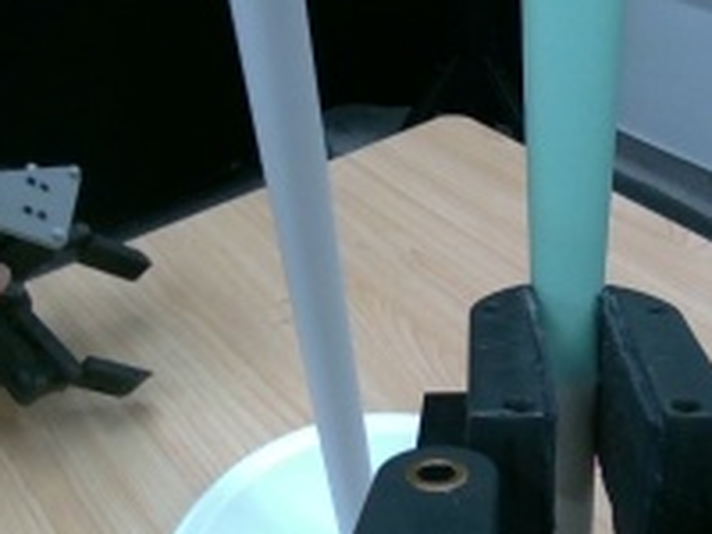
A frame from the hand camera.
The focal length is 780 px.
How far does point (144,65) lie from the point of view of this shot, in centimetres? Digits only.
164.9

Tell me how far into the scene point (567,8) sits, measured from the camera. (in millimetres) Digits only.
78

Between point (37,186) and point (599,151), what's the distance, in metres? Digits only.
0.403

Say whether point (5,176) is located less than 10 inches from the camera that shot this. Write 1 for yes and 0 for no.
0

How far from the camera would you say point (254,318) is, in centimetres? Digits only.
55.5

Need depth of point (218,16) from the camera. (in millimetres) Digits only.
1697

